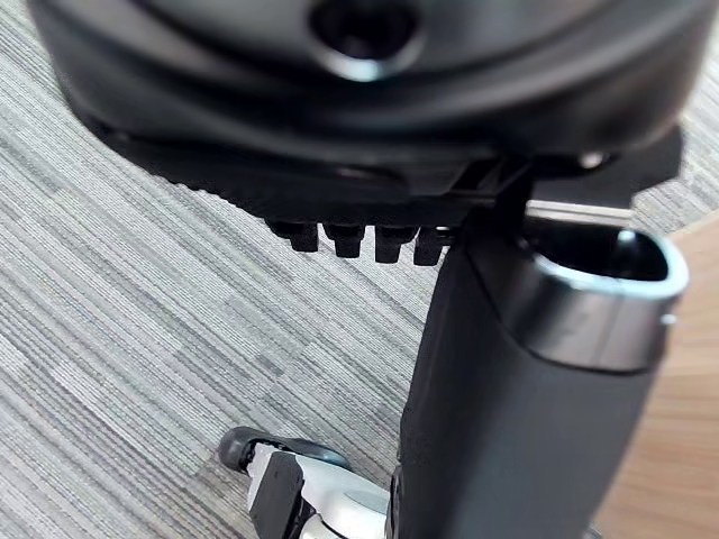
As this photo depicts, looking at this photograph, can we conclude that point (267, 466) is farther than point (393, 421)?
No

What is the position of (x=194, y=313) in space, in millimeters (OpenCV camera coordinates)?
(-286, 46, 540)

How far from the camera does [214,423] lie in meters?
0.50

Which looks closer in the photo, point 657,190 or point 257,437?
point 257,437

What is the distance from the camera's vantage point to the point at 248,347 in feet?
1.78

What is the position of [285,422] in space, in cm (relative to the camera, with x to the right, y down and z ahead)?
(-13.5, 21.4, 52.0)

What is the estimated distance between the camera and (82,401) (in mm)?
474

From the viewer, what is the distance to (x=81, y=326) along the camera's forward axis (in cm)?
50.1

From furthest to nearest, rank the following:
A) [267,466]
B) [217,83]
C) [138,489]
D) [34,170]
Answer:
[34,170] → [138,489] → [267,466] → [217,83]

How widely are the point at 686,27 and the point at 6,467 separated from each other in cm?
71.4

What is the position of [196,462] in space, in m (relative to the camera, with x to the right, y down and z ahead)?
(-0.254, 0.255, 0.481)

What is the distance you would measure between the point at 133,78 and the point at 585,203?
67 millimetres

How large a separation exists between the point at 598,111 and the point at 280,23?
4.0cm

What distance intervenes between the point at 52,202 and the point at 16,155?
11.5 centimetres

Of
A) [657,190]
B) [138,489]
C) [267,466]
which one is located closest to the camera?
[267,466]

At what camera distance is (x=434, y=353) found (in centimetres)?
6.9

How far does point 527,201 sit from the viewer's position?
0.177 ft

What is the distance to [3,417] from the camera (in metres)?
0.45

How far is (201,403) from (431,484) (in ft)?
1.76

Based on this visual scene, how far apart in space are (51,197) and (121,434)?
40.2 centimetres

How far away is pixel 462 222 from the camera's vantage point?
2.89 inches

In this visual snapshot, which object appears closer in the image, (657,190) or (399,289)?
(399,289)

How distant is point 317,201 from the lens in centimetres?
6.8
